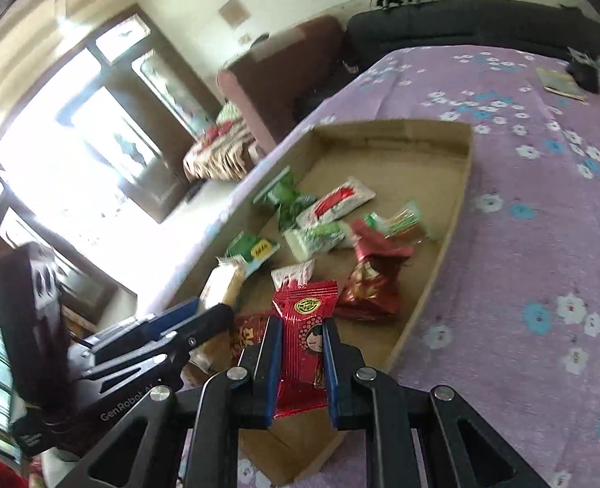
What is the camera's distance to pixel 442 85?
0.307 m

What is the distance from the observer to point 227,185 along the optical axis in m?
2.302

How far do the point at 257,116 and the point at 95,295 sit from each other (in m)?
2.364

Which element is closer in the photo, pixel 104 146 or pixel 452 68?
pixel 452 68

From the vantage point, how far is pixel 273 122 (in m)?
1.275

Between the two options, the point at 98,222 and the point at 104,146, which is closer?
the point at 104,146

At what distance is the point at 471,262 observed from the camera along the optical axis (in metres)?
0.150

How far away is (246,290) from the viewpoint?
9.23 inches

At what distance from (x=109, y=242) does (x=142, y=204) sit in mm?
638

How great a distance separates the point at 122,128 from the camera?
211.9cm

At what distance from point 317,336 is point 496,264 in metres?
0.134

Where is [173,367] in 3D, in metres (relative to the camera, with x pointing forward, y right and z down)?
(0.104, -0.063, 0.059)

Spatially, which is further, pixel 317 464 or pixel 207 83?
pixel 207 83

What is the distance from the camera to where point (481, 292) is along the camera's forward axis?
0.135 m

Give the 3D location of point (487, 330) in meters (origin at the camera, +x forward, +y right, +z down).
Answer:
(0.119, 0.115, 0.051)

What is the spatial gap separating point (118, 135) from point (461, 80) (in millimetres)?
3046

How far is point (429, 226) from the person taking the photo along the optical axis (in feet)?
0.600

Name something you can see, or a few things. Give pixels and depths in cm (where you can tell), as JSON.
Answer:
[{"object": "red candy packet", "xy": [304, 334], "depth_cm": 11.4}, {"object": "small booklet", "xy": [558, 84]}]
